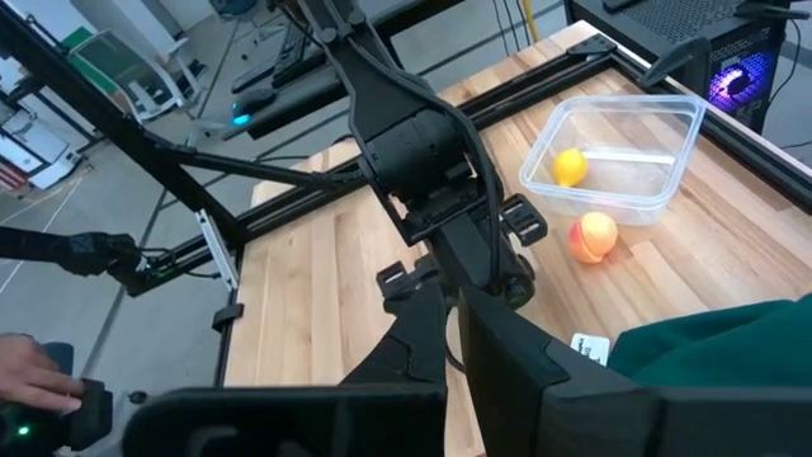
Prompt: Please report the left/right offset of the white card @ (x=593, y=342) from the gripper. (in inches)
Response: 7.1 inches to the right.

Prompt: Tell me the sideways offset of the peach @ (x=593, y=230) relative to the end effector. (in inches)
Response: 7.8 inches to the right.

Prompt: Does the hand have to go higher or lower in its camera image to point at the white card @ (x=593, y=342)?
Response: Down.

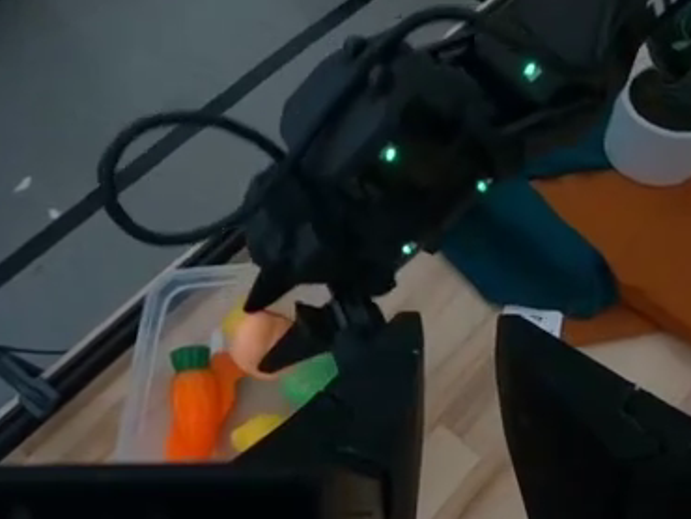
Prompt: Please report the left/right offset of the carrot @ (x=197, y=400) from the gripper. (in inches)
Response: 6.9 inches to the left.

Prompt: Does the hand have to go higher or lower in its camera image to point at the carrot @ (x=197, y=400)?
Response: Down.

